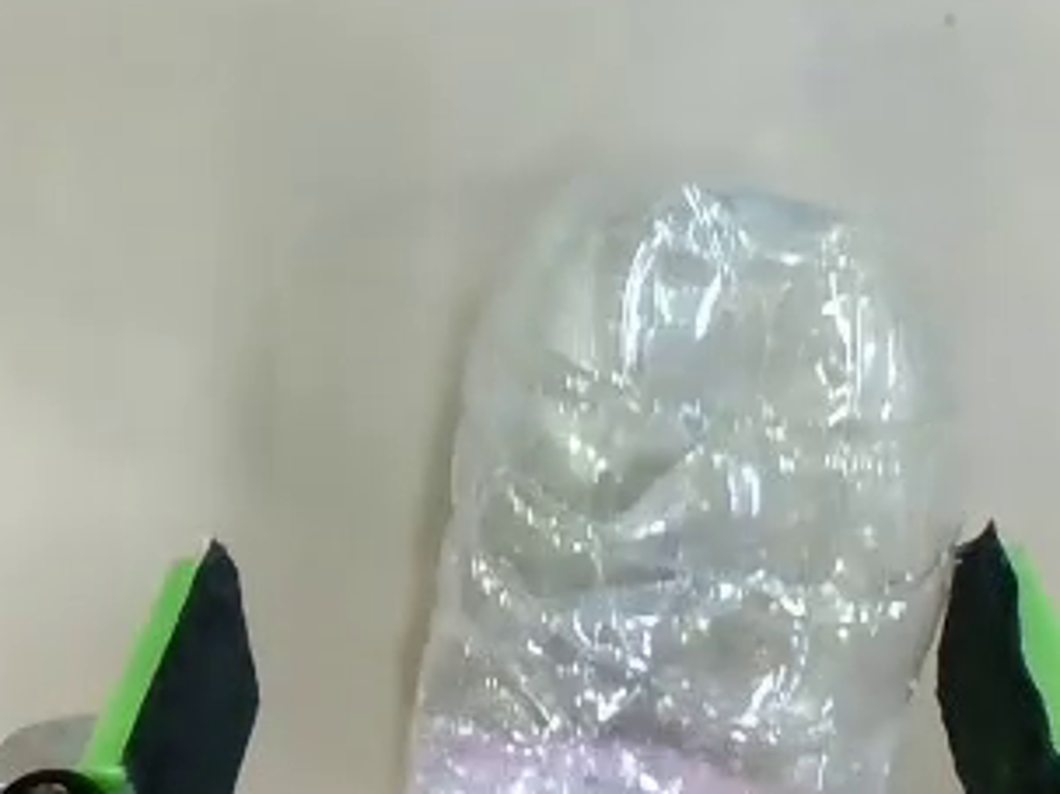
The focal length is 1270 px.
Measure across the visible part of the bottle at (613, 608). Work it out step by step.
True size ≈ 6.0 cm
Endpoints: (437, 582), (922, 654)
Apparent size = √((922 − 437)² + (654 − 582)²) = 490 px
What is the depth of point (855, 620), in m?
0.14
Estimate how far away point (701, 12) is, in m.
0.16
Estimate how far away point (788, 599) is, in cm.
13.9
